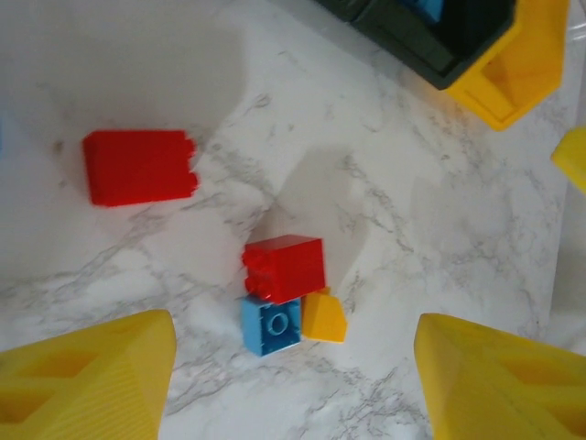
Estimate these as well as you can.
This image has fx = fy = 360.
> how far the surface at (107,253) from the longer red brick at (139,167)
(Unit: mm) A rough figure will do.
About 52 millimetres, straight-line.
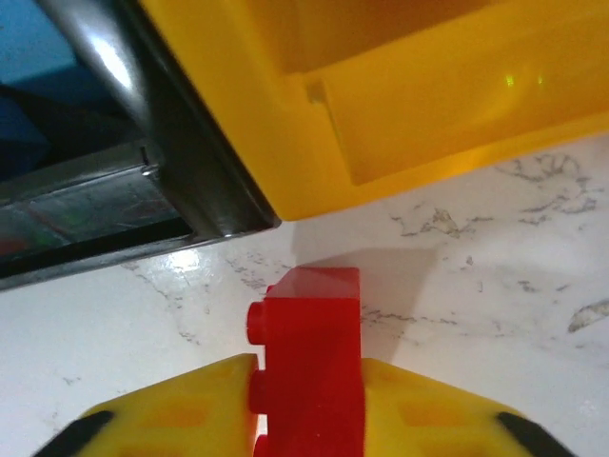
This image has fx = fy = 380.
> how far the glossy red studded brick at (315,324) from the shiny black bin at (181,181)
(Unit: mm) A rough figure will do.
About 39 millimetres, straight-line.
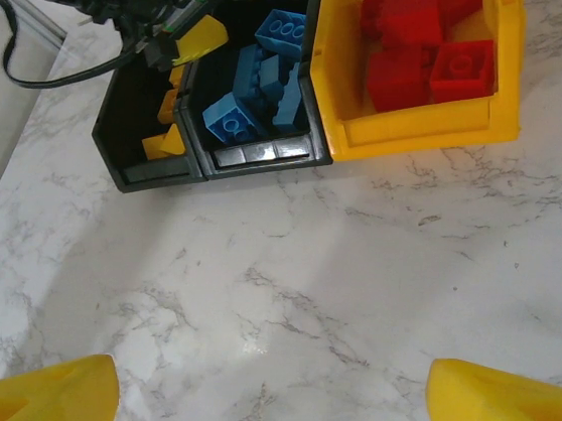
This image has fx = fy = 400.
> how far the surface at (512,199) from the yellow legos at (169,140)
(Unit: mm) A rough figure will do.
About 305 millimetres, straight-line.
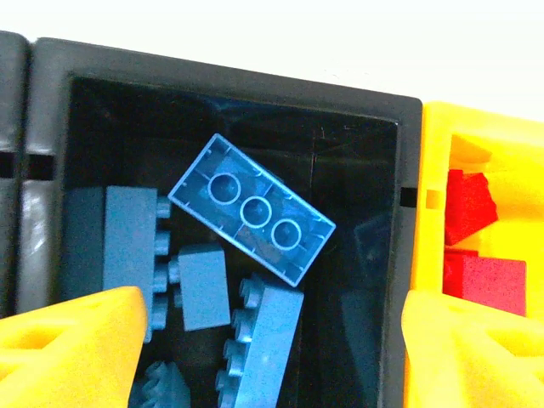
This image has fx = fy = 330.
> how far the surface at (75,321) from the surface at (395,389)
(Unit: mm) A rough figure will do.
About 103 millimetres, straight-line.
